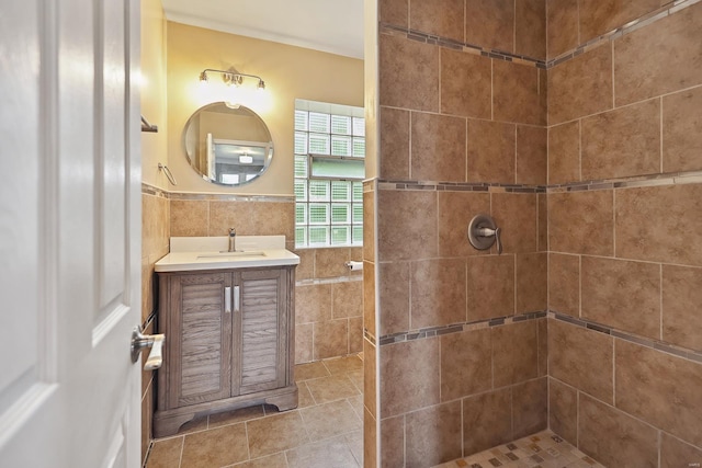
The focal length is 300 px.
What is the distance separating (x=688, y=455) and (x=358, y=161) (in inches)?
105

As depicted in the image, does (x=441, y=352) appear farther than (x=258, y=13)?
No

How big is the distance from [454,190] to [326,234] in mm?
1695

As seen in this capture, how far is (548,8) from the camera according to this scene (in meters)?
1.49

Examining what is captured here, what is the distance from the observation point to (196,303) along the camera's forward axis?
5.80ft

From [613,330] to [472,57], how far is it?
4.36 feet

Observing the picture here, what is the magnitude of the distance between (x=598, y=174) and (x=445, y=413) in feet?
4.07

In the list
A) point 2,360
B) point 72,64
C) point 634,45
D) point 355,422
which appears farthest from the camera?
point 355,422

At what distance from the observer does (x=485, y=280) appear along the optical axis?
1.38 metres

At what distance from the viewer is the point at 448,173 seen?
131 centimetres

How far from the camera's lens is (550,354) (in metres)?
1.51

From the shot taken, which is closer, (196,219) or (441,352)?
(441,352)

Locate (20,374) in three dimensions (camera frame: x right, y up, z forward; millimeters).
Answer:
(-348, -148, 314)

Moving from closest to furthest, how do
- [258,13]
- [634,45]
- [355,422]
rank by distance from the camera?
[634,45], [355,422], [258,13]

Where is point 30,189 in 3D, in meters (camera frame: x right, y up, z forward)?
(-0.36, 0.05, 0.33)

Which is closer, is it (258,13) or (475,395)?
(475,395)

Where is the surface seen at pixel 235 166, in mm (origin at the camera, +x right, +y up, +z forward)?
(-934, 549, 2406)

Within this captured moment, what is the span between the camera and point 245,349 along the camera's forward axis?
1.87 m

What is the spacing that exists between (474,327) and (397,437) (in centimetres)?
57

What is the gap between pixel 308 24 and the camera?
2305mm

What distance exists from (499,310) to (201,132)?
2391 millimetres

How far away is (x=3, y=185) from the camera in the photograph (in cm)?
29

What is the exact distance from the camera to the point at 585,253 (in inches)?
53.7
